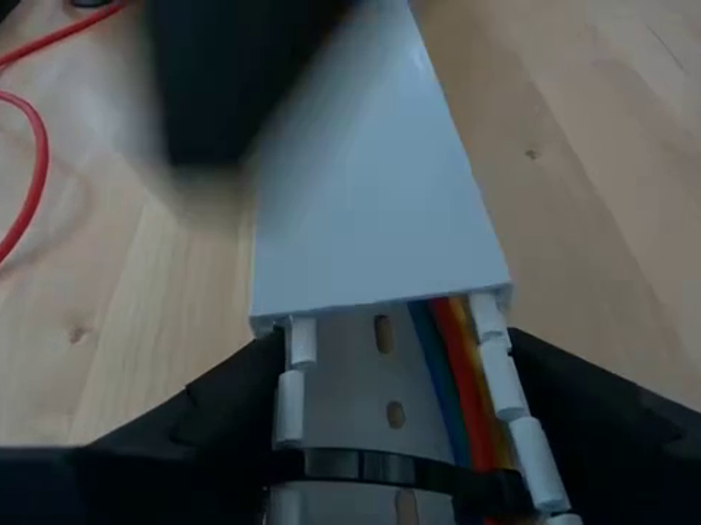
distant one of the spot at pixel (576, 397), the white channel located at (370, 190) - the white channel located at (370, 190)
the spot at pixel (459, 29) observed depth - 25 cm
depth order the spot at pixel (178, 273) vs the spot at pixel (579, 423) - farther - the spot at pixel (178, 273)
